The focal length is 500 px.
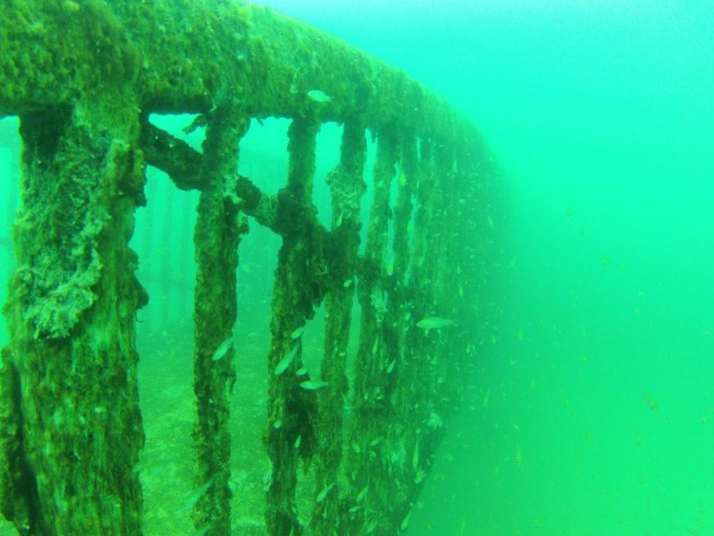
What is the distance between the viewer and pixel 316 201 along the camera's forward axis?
20.0 metres

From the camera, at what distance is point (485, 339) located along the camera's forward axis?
12300 mm

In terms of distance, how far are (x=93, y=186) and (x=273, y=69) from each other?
4.67 feet

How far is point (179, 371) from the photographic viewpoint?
10.6m

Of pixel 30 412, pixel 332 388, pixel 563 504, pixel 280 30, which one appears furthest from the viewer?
pixel 563 504

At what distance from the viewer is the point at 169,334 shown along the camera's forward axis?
14.0 m

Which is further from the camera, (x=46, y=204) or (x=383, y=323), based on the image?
(x=383, y=323)

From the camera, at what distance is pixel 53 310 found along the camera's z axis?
1.77m

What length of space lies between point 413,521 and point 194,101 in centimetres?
1016

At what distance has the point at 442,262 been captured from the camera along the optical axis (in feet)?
23.3

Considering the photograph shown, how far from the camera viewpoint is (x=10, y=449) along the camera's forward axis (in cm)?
184

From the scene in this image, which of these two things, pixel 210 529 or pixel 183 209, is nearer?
pixel 210 529

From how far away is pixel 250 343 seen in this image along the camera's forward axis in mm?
11991

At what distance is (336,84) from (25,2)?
7.39 feet

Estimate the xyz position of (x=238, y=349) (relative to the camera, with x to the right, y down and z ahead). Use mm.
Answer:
(-2759, 1906, 11724)

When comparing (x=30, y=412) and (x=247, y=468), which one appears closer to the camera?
(x=30, y=412)

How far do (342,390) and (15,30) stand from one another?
3.05m

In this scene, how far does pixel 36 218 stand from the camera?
186cm

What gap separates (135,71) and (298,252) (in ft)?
5.07

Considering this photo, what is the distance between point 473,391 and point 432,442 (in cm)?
619

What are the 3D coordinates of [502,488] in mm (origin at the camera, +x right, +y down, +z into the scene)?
(3756, 5680, 12958)

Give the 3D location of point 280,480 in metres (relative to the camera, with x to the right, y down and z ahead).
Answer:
(-0.48, 1.34, 3.16)

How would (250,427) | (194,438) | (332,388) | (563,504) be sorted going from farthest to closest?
(563,504) → (250,427) → (332,388) → (194,438)
